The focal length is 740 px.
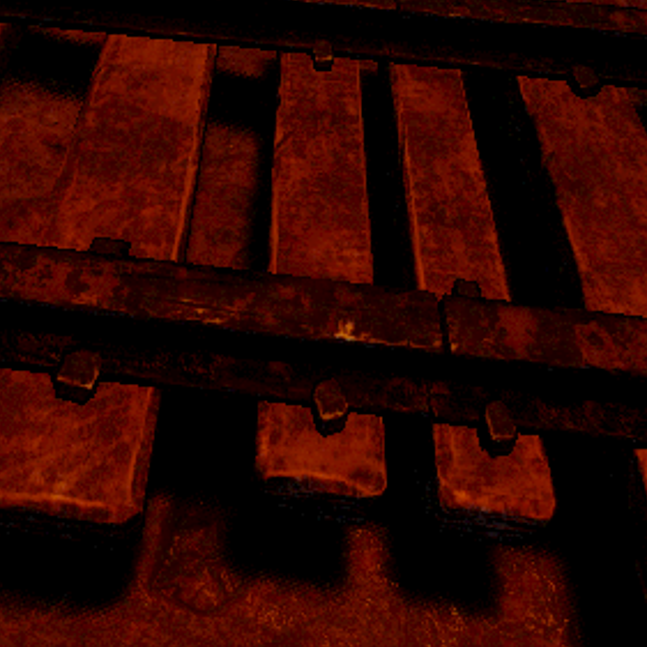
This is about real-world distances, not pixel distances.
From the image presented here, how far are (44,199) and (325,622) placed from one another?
2.72 feet

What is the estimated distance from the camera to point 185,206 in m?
1.07

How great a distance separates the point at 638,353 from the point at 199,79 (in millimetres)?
783

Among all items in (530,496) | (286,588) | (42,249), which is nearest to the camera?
(42,249)

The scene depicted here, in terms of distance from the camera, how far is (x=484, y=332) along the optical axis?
909mm

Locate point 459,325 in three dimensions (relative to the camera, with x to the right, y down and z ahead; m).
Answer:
(0.15, -0.01, 0.91)

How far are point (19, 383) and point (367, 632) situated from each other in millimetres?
545

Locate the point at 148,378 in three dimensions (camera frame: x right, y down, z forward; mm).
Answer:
(-212, 62, 874)

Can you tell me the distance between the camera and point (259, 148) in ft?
4.83

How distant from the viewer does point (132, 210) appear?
103 cm

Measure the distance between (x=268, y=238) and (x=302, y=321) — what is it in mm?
250

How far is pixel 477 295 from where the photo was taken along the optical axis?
3.33 feet

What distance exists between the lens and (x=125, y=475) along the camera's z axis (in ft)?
2.69

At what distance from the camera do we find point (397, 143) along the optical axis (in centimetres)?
125

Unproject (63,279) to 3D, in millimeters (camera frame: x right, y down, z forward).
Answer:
(-310, -52, 836)

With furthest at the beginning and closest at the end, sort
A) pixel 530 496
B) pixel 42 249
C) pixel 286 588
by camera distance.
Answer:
pixel 286 588 → pixel 530 496 → pixel 42 249

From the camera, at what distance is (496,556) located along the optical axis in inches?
45.5

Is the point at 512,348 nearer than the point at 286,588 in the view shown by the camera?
Yes

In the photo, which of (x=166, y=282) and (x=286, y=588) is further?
(x=286, y=588)

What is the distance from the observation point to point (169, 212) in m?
1.04

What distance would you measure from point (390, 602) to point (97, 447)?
46cm

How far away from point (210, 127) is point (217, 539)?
809 millimetres
